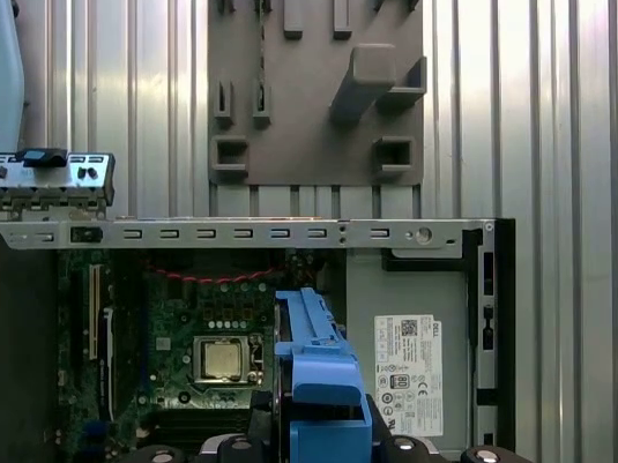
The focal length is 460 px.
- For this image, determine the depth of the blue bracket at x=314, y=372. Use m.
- 0.115 m
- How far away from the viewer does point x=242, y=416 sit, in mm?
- 425 mm
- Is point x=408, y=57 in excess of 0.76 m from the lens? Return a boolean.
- False
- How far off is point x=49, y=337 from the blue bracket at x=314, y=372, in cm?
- 38.0 cm
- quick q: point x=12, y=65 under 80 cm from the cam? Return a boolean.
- True
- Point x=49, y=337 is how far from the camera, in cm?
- 40.4 cm
